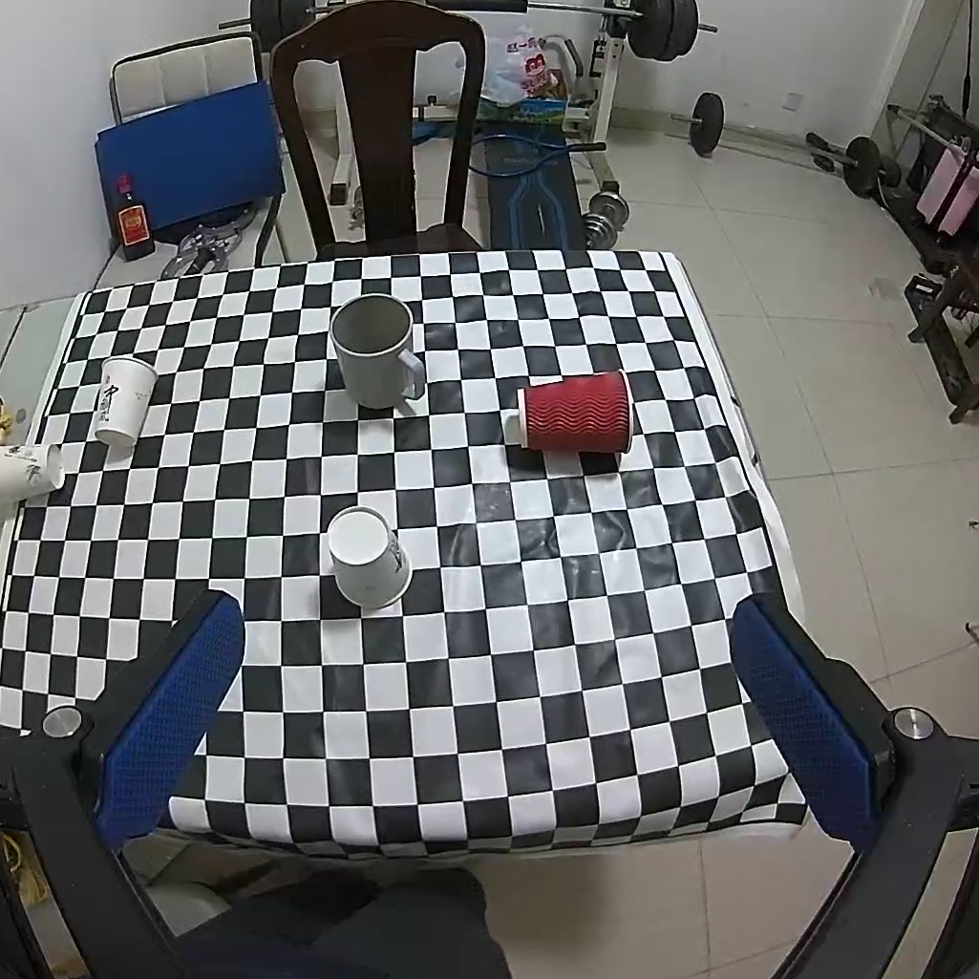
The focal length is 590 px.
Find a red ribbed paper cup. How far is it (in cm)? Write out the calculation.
Position in the image: (577, 414)
Opposite edges: (521, 412), (631, 412)
Size in the image = 631 − 521 = 110 px
Physical size ≈ 11.2 cm
Distance = focal length × physical size ÷ size in the image = 590 × 11.2 ÷ 110 = 60.1 cm
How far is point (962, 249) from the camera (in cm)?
200.7
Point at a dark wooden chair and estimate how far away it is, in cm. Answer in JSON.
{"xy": [381, 127], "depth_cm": 110.0}
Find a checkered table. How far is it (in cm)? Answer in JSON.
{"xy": [491, 697], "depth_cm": 49.9}
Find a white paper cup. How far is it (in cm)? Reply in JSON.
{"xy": [369, 557], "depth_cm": 47.4}
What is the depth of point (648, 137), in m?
2.41
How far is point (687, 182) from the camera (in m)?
2.21
